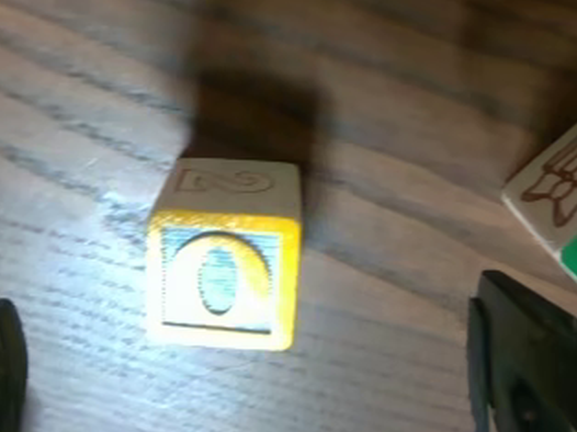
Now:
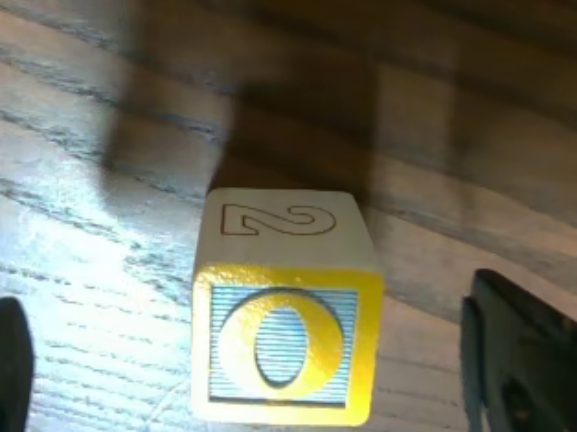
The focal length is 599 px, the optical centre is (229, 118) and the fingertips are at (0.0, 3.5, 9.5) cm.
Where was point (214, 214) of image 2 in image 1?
[174, 176]
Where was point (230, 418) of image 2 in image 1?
[179, 340]
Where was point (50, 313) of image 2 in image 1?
[46, 261]
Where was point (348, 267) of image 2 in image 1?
[273, 216]
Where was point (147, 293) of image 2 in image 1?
[126, 246]
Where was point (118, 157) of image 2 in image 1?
[102, 129]
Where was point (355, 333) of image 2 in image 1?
[278, 271]
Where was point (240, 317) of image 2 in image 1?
[185, 254]
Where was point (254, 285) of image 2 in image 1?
[196, 228]
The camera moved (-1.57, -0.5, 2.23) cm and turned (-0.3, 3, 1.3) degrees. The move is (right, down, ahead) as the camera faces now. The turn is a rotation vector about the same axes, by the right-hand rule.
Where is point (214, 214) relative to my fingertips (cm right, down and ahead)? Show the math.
Match in image 1: (174, 176)
Lens distortion: small
With the camera's turn undone = (174, 176) rotated by (0.3, -3, -1.3) degrees = (144, 175)
Disparity in x = 144 - 214 = -70 px
Pixels from centre = 144 - 229 = -85 px
Depth = (focal length · move right - pixels from centre · move ahead) / disparity = (599 · (-1.57) - (-85) · 2.23) / (-70) = (-940.43 - (-189.55)) / (-70) = -750.88 / (-70) = 10.7 cm
Right of the camera = (x - centre x) · depth / focal length = (214 - 229) · 10.7 / 599 = -0.3 cm
Down from the camera = (y - centre y) · depth / focal length = (214 - 118) · 10.7 / 599 = 1.7 cm
From the fingertips = (right, down, depth) - fingertips = (-0.3, 1.7, 10.7) - (0.0, 3.5, 9.5) = (-0.3, -1.8, 1.2) cm
Is that point where the fingertips would close? no
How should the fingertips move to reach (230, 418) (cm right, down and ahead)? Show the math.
Match in image 1: (179, 340)
Lens distortion: small
With the camera's turn undone = (179, 340) rotated by (0.3, -3, -1.3) degrees = (152, 339)
Disparity in y = 339 - 418 = -79 px
Pixels from centre = 339 - 118 = 221 px
Depth = (focal length · move down - pixels from centre · move ahead) / disparity = (599 · (-0.5) - 221 · 2.23) / (-79) = (-299.5 - 492.83) / (-79) = -792.33 / (-79) = 10.0 cm
Right of the camera = (x - centre x) · depth / focal length = (230 - 229) · 10.0 / 599 = 0.0 cm
Down from the camera = (y - centre y) · depth / focal length = (418 - 118) · 10.0 / 599 = 5.0 cm
From the fingertips = (right, down, depth) - fingertips = (0.0, 5.0, 10.0) - (0.0, 3.5, 9.5) = (0.0, 1.5, 0.5) cm
Is that point where the fingertips would close? maybe
